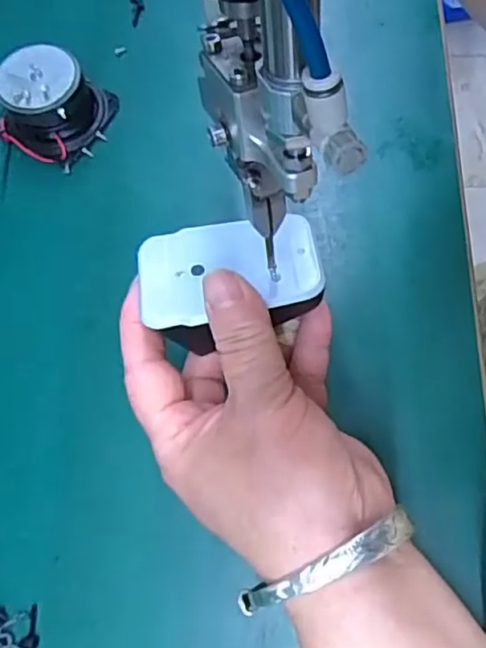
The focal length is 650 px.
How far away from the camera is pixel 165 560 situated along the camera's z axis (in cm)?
29.8

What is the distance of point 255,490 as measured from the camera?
0.21 m

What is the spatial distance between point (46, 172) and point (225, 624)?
0.25 m

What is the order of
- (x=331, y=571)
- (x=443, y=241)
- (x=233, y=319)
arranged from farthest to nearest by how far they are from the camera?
(x=443, y=241)
(x=233, y=319)
(x=331, y=571)

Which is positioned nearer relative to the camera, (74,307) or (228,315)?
(228,315)

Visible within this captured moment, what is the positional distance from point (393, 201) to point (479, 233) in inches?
32.89

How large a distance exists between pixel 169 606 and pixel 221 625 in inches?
0.95

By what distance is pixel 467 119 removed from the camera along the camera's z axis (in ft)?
3.72

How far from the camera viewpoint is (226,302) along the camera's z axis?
229 millimetres

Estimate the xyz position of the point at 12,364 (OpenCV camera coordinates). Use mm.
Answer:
(-112, 20, 338)

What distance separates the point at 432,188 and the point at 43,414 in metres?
0.23

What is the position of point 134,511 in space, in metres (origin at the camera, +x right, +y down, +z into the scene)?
(-0.048, 0.085, 0.305)

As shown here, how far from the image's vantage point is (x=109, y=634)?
0.954ft

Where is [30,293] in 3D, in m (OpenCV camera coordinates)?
(-0.108, -0.016, 0.349)

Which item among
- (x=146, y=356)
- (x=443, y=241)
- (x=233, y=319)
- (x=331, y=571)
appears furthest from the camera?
(x=443, y=241)

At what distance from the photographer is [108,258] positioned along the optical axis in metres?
0.35

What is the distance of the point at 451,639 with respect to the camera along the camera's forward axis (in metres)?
0.20

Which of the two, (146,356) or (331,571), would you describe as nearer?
(331,571)

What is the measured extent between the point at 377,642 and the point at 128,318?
144 mm

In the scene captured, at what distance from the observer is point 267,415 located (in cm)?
21.2

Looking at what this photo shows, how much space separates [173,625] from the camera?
290mm

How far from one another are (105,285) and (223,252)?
10.9 cm

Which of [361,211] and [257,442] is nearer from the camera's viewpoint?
[257,442]
